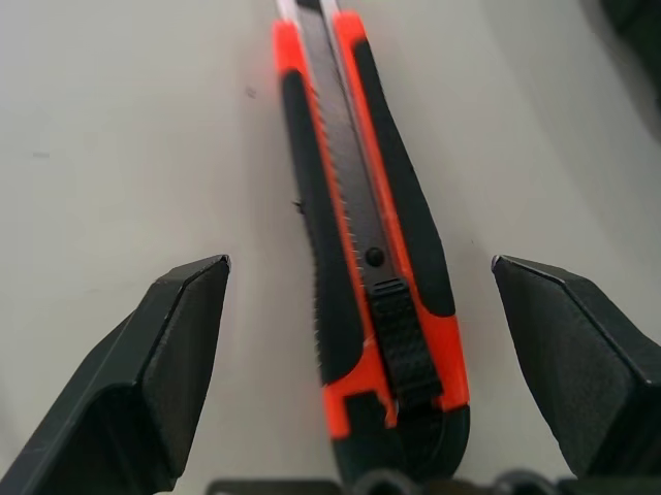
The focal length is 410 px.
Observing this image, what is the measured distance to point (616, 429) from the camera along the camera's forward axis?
6.2 centimetres

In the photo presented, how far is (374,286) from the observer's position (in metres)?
0.106

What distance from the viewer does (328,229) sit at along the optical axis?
0.363 feet

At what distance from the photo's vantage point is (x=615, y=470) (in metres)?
0.064

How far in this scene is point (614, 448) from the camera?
0.206ft

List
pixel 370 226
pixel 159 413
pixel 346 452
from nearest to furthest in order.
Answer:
pixel 159 413, pixel 346 452, pixel 370 226

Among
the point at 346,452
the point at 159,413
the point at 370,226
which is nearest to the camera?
the point at 159,413

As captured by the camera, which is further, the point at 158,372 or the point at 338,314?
the point at 338,314

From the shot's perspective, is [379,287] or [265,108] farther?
[265,108]

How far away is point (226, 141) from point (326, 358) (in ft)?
0.241

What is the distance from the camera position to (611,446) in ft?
0.206

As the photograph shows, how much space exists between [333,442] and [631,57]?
163 mm

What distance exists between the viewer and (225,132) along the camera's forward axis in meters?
0.129

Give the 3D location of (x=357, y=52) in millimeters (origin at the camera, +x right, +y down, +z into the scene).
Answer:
(9, -60, 125)

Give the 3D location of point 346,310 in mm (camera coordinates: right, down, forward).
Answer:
(4, 16, 103)

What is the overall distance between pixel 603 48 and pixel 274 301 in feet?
0.480

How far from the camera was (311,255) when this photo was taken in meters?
0.121

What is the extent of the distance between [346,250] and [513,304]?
0.141 feet

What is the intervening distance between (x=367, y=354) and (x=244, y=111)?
0.084 metres

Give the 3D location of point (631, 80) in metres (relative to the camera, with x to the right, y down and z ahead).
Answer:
(0.106, -0.059, 0.142)

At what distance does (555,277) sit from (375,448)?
53mm

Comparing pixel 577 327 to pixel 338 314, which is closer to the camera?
pixel 577 327

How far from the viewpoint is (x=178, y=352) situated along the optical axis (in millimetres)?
69
